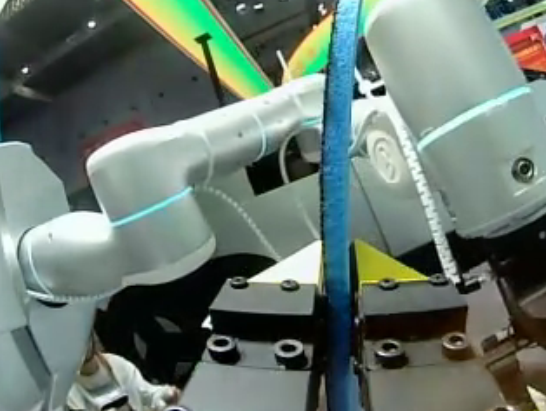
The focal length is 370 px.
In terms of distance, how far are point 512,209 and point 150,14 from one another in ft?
22.047

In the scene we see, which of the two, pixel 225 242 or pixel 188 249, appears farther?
pixel 225 242

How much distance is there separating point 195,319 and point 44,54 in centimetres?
643.8

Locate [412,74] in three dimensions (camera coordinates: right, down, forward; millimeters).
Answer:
(94, -87, 223)

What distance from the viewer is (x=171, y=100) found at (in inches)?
280.68

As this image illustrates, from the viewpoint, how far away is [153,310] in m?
2.949

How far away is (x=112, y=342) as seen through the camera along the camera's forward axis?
10.095ft

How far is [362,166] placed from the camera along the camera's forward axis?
257.0 cm

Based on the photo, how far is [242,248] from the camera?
276.0 centimetres

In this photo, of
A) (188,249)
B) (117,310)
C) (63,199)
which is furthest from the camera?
(117,310)

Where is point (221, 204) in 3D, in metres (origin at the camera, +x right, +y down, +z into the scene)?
(-0.385, 0.002, 2.776)

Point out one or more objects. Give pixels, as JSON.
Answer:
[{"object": "insole", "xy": [343, 282]}]

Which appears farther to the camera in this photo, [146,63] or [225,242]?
[146,63]

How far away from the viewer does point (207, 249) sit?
47.3cm

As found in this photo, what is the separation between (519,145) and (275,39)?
8.243 m

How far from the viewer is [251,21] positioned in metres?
7.187

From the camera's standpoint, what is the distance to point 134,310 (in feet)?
9.795

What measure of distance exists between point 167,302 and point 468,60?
3019 millimetres
